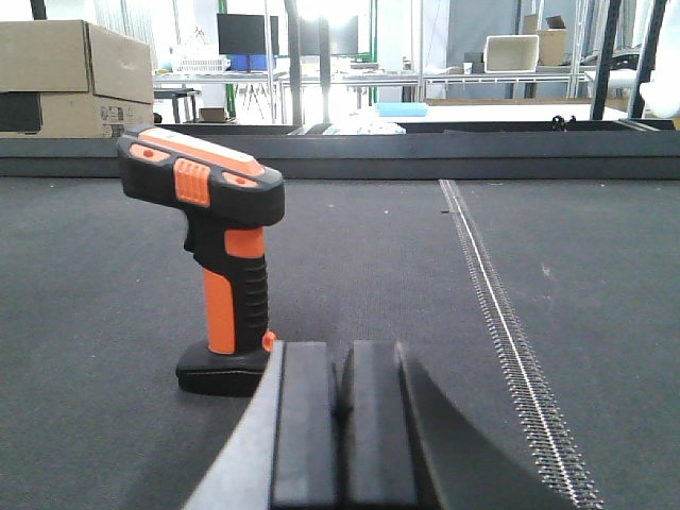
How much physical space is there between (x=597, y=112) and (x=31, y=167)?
1795 millimetres

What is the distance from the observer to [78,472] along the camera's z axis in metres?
0.316

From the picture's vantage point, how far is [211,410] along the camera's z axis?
36.7 cm

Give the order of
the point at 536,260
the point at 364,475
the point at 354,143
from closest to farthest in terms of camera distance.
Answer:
the point at 364,475 → the point at 536,260 → the point at 354,143

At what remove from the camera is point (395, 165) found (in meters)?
0.979

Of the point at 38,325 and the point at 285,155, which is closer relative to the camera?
the point at 38,325

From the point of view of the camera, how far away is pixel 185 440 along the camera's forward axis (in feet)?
1.116

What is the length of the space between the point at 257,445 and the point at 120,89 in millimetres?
1174

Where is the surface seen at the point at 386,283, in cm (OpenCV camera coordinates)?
(4.7, 4.8, 56.0)

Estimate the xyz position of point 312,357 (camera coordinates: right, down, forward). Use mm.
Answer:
(-6, 24, 105)

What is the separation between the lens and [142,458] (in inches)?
12.82

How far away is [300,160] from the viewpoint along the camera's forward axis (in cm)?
99.4

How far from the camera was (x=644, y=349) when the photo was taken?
1.418 ft

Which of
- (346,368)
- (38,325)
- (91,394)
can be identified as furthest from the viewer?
(38,325)

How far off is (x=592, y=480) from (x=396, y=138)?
2.407 feet

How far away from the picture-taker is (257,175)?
0.340m

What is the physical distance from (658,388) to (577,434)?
0.089 meters

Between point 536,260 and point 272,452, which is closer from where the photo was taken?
point 272,452

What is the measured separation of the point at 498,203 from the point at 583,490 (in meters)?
0.567

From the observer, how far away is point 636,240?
0.663 metres

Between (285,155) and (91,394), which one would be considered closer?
(91,394)

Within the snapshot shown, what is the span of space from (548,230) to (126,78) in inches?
36.02

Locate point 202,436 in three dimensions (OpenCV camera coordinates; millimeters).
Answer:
(-90, 128, 343)
